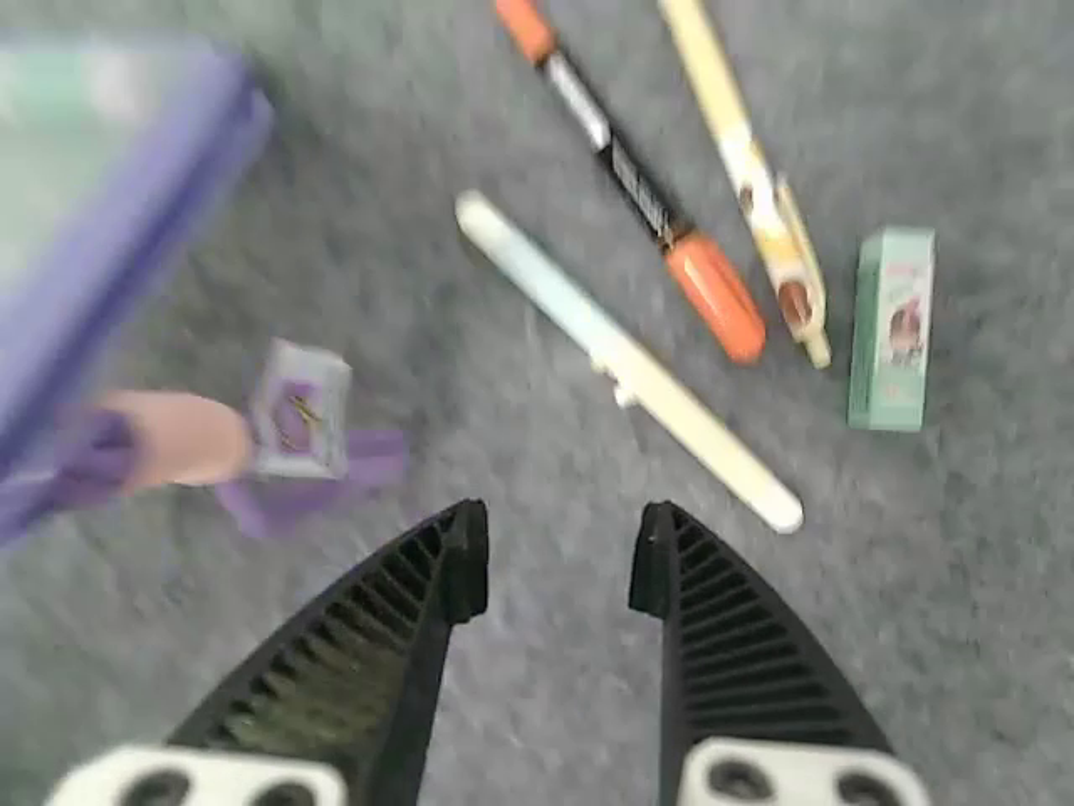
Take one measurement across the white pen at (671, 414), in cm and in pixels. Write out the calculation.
Actual size ≈ 14.8 cm
Edge pixels: (455, 206), (794, 532)
Size in the image = √((794 - 455)² + (532 - 206)²) = 470 px
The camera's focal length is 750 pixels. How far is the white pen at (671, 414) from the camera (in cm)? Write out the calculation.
Distance from the camera = focal length × actual size / size in the image = 750 × 14.8 / 470 = 23.6 cm
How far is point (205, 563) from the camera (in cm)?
23.7
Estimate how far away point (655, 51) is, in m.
0.244
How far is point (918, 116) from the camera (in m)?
0.244
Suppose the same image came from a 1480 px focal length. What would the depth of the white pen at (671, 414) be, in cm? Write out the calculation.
Distance from the camera = focal length × actual size / size in the image = 1480 × 14.8 / 470 = 46.6 cm
